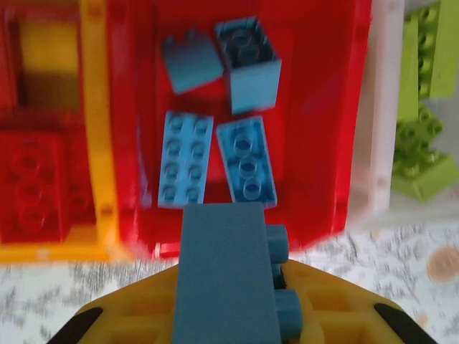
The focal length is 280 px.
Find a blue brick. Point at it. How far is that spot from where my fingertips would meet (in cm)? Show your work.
Where the fingertips would meet: pixel (237, 274), depth ≈ 9.4 cm
Blue brick: pixel (241, 137), depth ≈ 18.9 cm
Forward = object depth - fingertip depth = 18.9 - 9.4 = 9.5 cm
Right of the fingertips ≈ 0.5 cm
Down from the fingertips ≈ -5.8 cm
Straight-line distance = sqrt(forward^2 + right^2 + down^2) = sqrt(9.5^2 + 0.5^2 + (-5.8)^2) = 11.1 cm
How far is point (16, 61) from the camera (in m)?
0.168
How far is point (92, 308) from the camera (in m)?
0.062
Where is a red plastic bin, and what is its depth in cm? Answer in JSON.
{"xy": [319, 37], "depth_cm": 16.2}
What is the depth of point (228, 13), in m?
0.185
